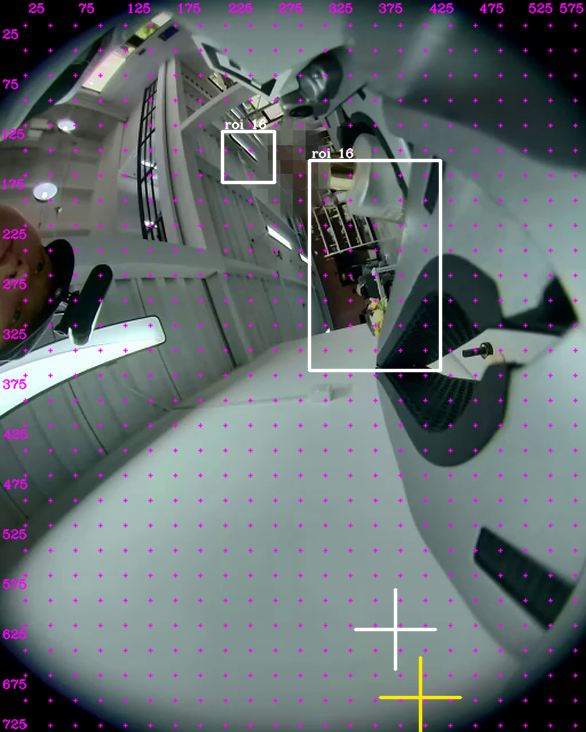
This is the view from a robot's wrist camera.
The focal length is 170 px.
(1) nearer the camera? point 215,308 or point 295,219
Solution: Point 215,308 is closer to the camera.
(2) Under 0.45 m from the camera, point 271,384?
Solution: nope
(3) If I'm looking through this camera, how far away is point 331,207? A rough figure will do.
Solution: Estimated at 3.8 m.
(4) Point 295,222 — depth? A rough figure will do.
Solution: Maybe 4.0 m.
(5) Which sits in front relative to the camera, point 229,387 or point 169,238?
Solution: Point 229,387, I think.
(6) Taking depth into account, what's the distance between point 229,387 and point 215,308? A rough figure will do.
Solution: Roughly 1.1 m in a straight line.
